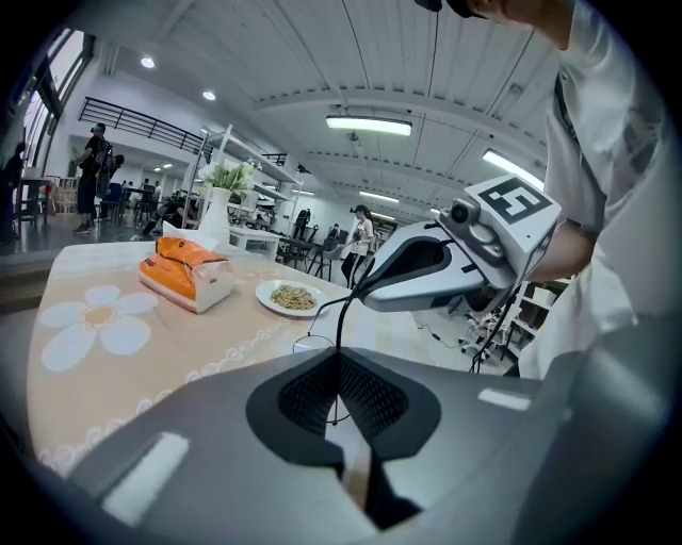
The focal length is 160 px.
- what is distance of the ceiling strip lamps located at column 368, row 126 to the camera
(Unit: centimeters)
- 172.4 centimeters
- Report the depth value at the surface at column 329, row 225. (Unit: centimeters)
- 478.5 centimeters
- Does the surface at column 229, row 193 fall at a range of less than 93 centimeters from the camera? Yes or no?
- Yes
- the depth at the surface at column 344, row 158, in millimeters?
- 3365 millimeters
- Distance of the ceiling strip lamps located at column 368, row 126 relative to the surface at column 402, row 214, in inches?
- 130.8 inches
